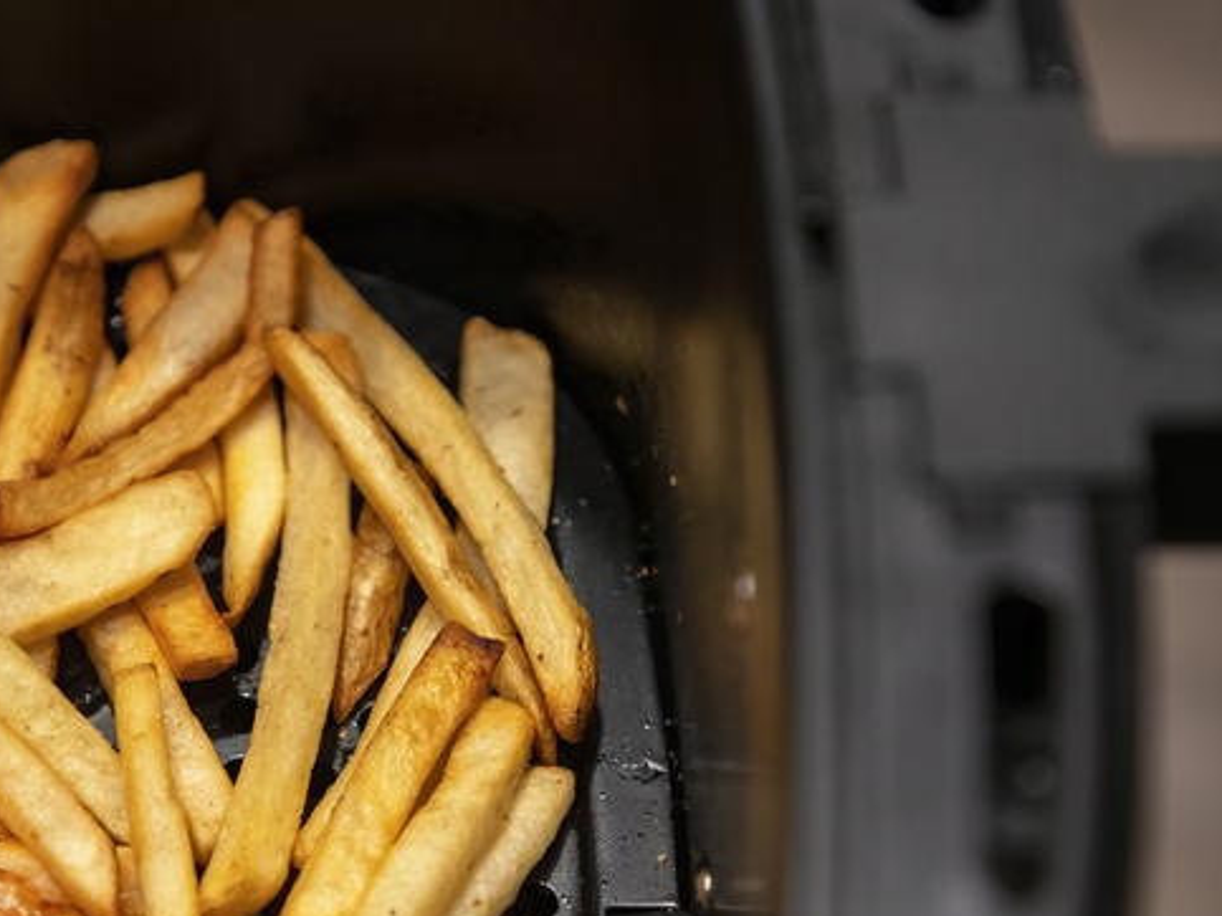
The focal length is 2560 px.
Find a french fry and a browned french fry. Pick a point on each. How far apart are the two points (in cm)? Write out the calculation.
French fry: at (289, 681), depth ≈ 36.2 cm
Browned french fry: at (469, 497), depth ≈ 38.1 cm
Offset across the image ≈ 3.7 cm
Depth offset = 38.1 - 36.2 = 1.9 cm
Distance = √(offset across the image² + depth offset²) = √(3.7² + 1.9²) = 4.2 cm
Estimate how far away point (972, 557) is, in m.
0.277
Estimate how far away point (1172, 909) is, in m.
0.483
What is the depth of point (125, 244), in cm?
41.9
